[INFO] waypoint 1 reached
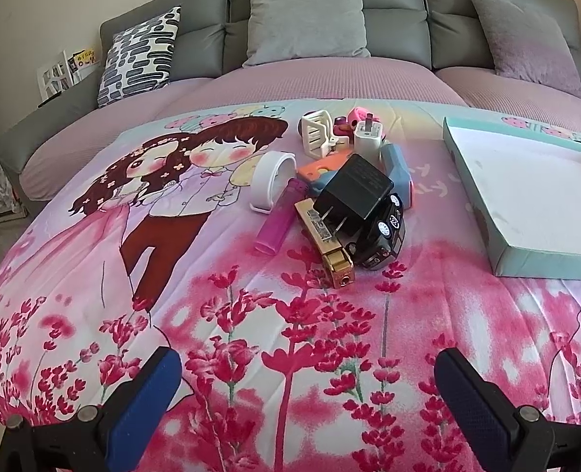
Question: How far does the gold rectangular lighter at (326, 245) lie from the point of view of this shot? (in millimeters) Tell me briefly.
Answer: I'd estimate 202 mm.

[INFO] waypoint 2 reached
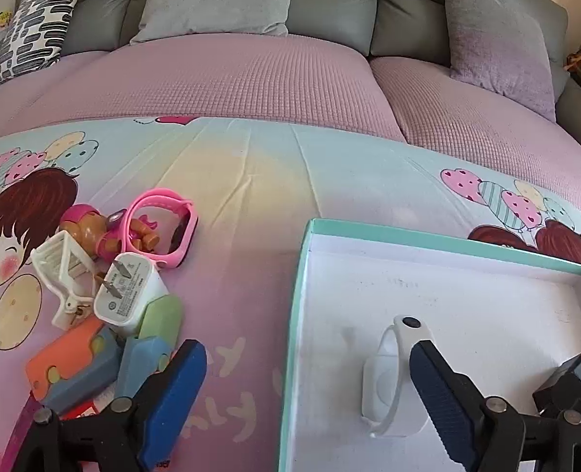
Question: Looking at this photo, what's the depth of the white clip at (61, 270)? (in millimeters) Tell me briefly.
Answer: Somewhere near 132 mm.

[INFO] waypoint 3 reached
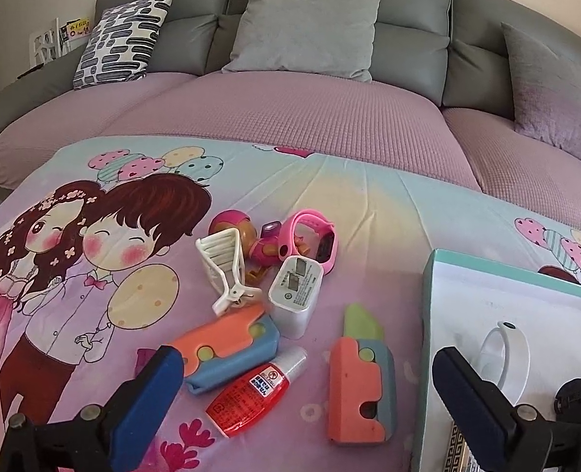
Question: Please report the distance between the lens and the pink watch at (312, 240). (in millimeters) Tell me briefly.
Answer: It's 258 mm away.

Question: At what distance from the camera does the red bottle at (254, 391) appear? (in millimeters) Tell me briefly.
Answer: I'd say 155 mm.

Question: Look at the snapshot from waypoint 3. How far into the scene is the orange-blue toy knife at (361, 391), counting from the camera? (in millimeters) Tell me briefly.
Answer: 155 mm or so.

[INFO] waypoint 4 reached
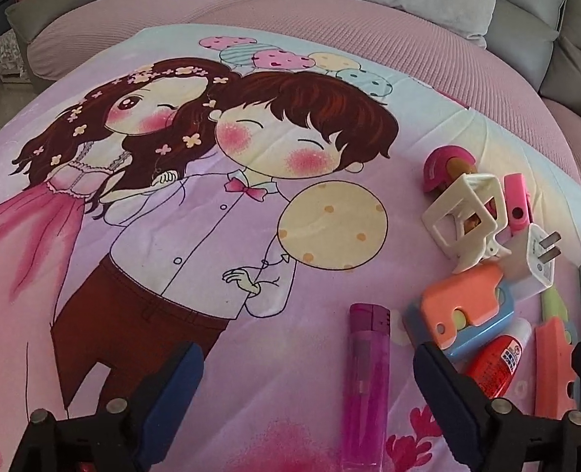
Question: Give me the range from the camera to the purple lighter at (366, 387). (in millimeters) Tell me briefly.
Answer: Maybe 115 mm.

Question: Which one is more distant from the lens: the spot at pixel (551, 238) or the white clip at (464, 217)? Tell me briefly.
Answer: The white clip at (464, 217) sits farther back.

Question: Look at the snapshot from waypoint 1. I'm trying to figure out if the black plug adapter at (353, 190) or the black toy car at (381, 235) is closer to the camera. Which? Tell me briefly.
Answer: The black toy car is closest.

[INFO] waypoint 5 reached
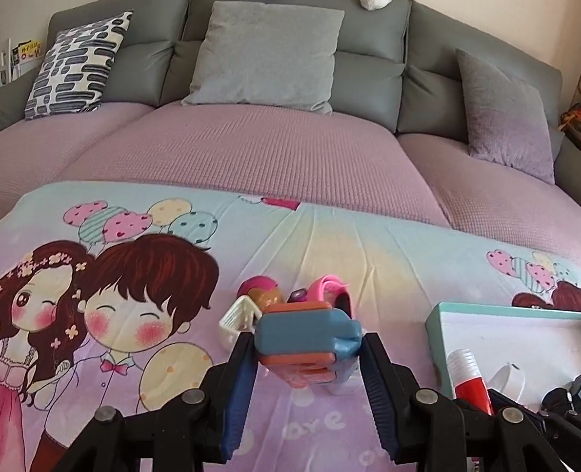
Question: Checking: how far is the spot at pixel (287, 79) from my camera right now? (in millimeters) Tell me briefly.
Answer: Maybe 722 mm.

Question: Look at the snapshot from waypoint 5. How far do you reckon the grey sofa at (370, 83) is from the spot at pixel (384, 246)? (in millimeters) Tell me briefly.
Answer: That's roughly 705 mm.

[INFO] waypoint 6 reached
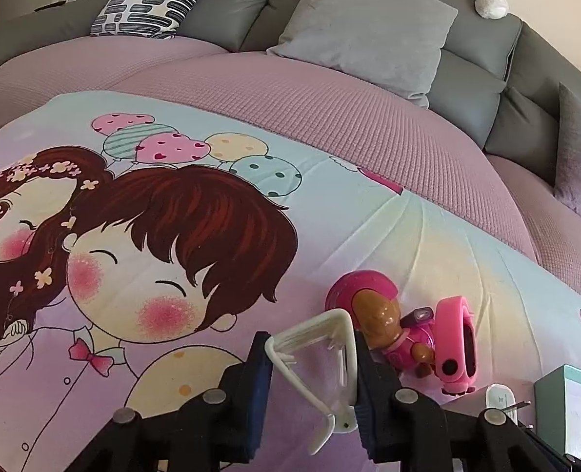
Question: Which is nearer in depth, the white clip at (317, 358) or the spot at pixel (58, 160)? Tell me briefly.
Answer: The white clip at (317, 358) sits closer.

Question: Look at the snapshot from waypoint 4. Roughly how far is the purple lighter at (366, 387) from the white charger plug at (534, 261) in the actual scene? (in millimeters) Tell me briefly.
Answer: I get 120 mm.

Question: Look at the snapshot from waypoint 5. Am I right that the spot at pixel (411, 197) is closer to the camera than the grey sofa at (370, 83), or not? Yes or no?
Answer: Yes.

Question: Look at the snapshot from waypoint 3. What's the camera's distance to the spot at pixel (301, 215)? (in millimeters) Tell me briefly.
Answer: Somewhere near 238 mm.

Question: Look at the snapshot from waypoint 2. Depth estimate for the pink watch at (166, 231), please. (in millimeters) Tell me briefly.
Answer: Estimated at 203 mm.

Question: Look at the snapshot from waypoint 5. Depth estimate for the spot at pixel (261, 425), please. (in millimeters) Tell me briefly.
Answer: The camera is 183 mm from the spot at pixel (261, 425).

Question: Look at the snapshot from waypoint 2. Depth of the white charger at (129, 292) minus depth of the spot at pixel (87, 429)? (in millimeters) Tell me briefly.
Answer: The white charger at (129, 292) sits 82 mm further back.

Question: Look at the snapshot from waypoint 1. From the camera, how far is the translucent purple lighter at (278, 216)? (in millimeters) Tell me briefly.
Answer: About 245 mm.

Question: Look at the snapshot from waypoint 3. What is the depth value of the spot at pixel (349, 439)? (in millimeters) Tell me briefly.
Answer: It's roughly 133 mm from the lens.

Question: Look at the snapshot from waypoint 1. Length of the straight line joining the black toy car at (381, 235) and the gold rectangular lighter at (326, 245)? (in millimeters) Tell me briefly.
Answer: About 39 mm.

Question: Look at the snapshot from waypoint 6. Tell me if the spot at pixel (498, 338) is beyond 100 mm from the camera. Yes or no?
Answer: Yes.

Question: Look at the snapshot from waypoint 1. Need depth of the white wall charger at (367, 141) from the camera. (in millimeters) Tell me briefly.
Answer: Approximately 283 mm.

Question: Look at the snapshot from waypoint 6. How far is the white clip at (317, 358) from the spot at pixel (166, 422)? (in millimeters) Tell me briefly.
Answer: approx 72 mm

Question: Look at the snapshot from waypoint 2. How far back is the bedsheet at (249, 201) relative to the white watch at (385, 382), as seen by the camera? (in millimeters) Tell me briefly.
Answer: About 94 mm.

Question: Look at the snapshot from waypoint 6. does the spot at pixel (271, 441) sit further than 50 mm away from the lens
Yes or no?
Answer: Yes.

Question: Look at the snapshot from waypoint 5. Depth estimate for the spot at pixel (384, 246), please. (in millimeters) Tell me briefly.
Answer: 350 mm from the camera.

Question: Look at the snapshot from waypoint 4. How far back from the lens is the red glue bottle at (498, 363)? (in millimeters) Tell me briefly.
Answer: 114 mm, roughly.

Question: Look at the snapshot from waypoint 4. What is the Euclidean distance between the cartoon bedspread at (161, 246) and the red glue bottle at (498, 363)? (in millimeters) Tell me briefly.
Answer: About 186 mm, straight-line.

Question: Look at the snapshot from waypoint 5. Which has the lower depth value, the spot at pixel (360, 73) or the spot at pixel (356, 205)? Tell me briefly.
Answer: the spot at pixel (356, 205)

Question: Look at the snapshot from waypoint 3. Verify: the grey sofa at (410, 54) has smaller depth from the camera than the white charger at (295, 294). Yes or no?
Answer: No.

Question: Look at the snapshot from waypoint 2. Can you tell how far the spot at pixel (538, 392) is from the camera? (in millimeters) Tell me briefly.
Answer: 132 mm.

